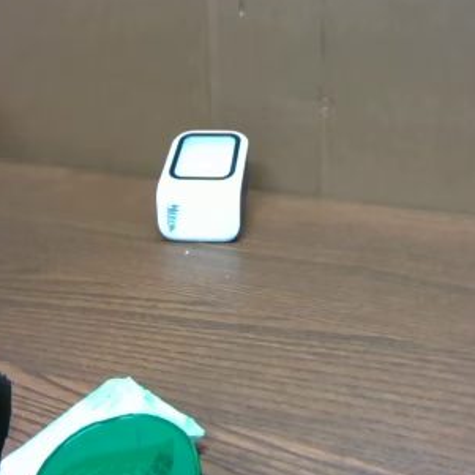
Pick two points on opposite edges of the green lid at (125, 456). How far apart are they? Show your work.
Actual size ≈ 6.1 cm
Edges: (49, 456), (196, 456)
Apparent size = 196 - 49 = 147 px
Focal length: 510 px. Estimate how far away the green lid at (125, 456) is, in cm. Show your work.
Depth = focal length × actual size / apparent size = 510 × 6.1 / 147 = 21.2 cm
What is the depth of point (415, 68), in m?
0.555
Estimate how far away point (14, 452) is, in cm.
30.9
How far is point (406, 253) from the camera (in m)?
0.519
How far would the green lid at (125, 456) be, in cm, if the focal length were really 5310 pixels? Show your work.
Depth = focal length × actual size / apparent size = 5310 × 6.1 / 147 = 220.3 cm
